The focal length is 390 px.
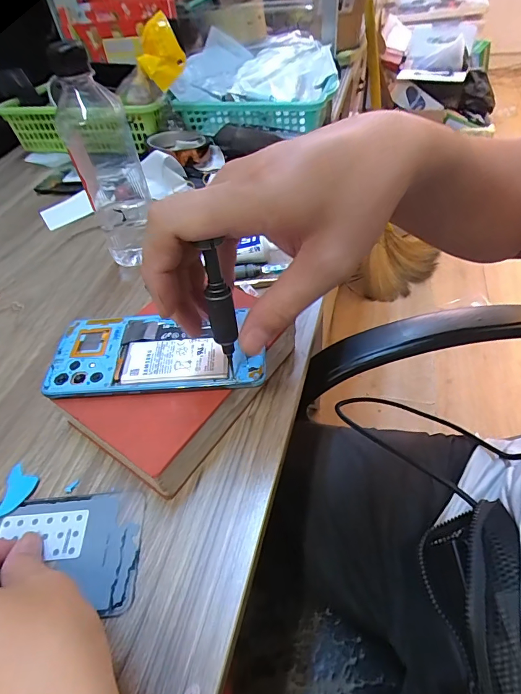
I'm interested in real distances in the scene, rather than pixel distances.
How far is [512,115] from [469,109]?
968 millimetres

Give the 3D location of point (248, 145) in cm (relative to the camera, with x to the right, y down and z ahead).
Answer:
(-1.7, -28.4, 55.4)

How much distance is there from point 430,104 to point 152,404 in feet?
5.514

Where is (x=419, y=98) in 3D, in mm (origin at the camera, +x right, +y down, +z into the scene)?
(585, -919, 1454)

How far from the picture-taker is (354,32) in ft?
2.760

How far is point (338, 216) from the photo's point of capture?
18.9 cm

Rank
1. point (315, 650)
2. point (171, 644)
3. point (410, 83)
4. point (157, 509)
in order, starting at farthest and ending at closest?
1. point (410, 83)
2. point (315, 650)
3. point (157, 509)
4. point (171, 644)

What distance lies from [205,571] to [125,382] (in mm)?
131

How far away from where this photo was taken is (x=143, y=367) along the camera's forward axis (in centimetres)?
28.2

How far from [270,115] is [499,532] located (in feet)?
1.791

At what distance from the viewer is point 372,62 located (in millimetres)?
1192

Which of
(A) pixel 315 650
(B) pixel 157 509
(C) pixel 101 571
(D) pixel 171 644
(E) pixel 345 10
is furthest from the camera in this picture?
(E) pixel 345 10

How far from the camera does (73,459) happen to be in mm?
292

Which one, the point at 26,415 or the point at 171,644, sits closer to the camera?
the point at 171,644

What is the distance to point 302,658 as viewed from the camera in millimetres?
412

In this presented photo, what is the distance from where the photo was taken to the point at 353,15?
0.817 metres

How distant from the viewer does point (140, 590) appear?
0.232m

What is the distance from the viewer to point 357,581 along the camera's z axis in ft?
1.243

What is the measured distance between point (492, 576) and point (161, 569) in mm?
220

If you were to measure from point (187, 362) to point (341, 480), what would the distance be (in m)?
0.227

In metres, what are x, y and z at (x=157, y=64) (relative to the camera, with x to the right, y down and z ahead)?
(-0.131, -0.359, 0.501)

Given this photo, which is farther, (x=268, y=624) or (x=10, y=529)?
(x=268, y=624)
